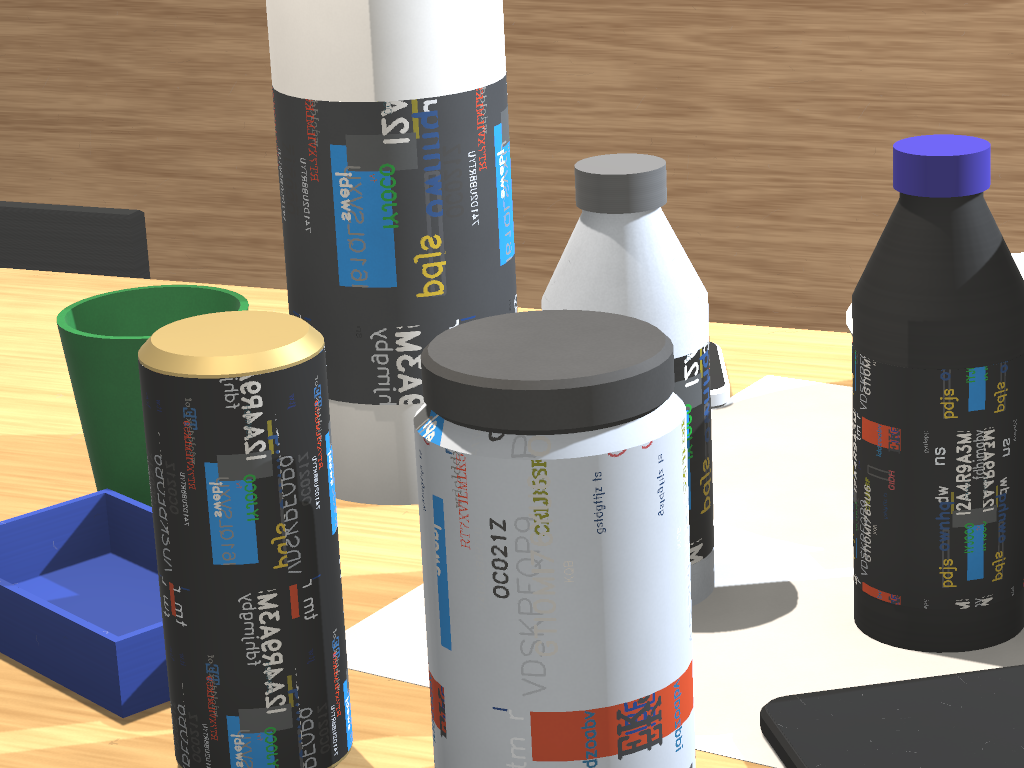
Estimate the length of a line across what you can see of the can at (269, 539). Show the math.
Actual span ~ 5.2 cm
Opposite edges: (156, 548), (337, 535)
Span in the image = sqrt((337 - 156)**2 + (548 - 535)**2) = 181 px
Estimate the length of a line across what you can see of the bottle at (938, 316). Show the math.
Actual span ~ 16.5 cm
Opposite edges: (938, 135), (938, 652)
Span in the image = 652 - 135 = 517 px
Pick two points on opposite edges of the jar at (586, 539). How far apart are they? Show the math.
Actual span ~ 7.3 cm
Opposite edges: (421, 544), (689, 537)
Span in the image = sqrt((689 - 421)**2 + (544 - 537)**2) = 268 px
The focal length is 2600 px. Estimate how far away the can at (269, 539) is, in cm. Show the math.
Depth = focal length * actual span / span in the image = 2600 * 5.2 / 181 = 74.7 cm
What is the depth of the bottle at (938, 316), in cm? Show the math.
Depth = focal length * actual span / span in the image = 2600 * 16.5 / 517 = 83.0 cm
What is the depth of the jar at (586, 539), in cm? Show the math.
Depth = focal length * actual span / span in the image = 2600 * 7.3 / 268 = 70.8 cm
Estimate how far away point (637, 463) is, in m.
0.68
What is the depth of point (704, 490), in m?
0.87
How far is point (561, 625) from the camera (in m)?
0.69
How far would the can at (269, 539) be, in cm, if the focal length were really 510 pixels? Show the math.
Depth = focal length * actual span / span in the image = 510 * 5.2 / 181 = 14.7 cm
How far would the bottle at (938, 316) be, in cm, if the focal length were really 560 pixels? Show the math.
Depth = focal length * actual span / span in the image = 560 * 16.5 / 517 = 17.9 cm
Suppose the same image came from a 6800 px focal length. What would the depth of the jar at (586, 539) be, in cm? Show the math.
Depth = focal length * actual span / span in the image = 6800 * 7.3 / 268 = 185.2 cm
